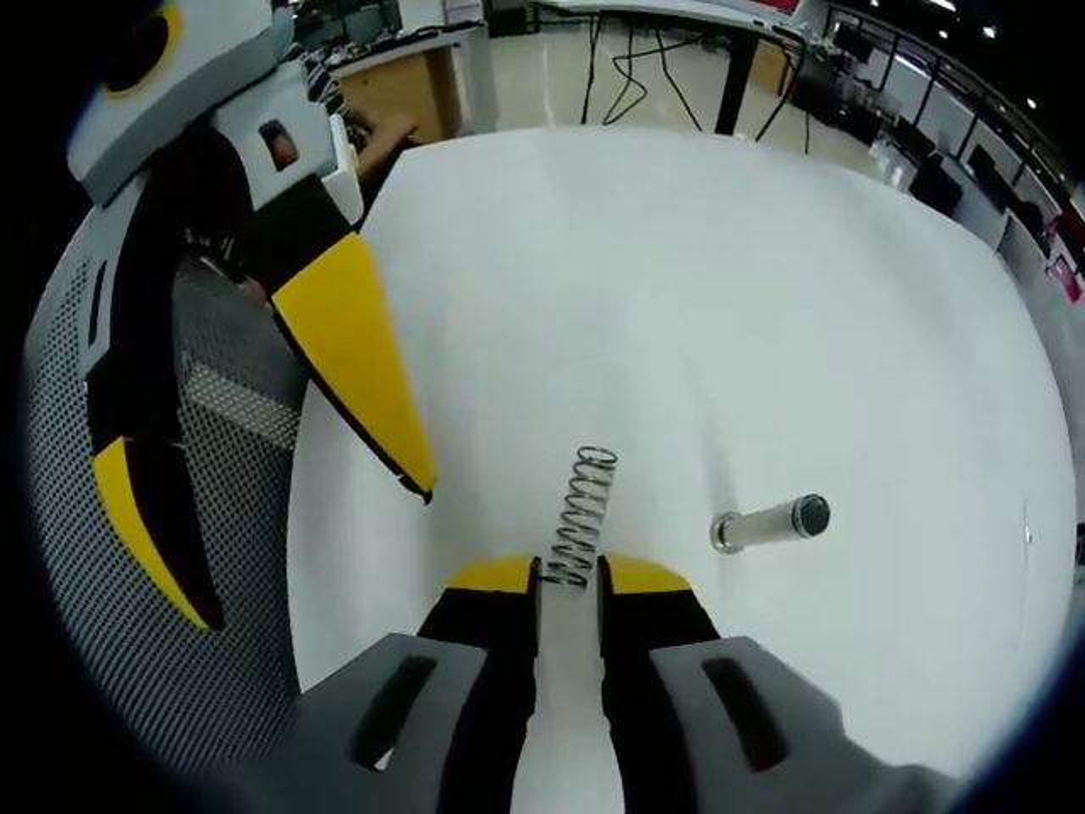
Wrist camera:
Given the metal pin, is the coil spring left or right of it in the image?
left
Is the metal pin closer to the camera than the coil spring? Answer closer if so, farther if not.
closer
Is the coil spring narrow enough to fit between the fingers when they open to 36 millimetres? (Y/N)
Y
